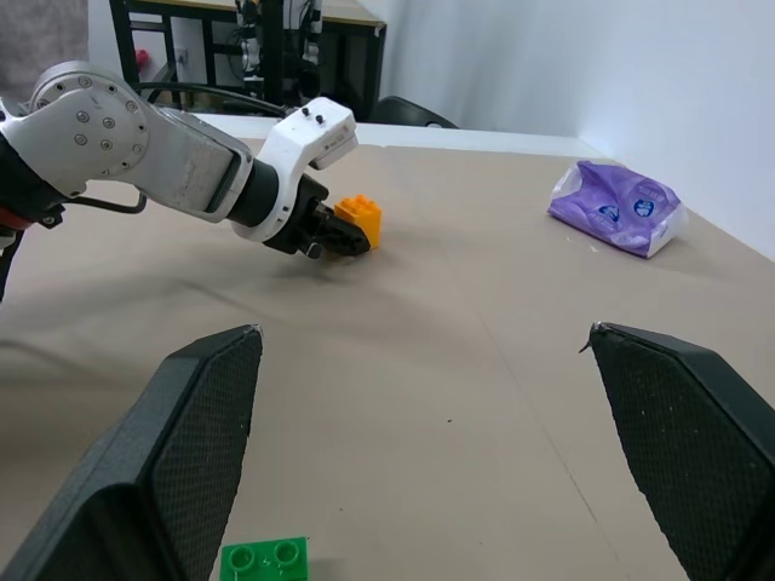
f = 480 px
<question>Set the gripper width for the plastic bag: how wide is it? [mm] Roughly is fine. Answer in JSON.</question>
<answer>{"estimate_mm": 77}</answer>
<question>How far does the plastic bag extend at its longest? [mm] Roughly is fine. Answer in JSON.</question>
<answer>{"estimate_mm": 133}</answer>
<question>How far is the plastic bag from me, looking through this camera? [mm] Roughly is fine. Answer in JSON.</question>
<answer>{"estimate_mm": 513}</answer>
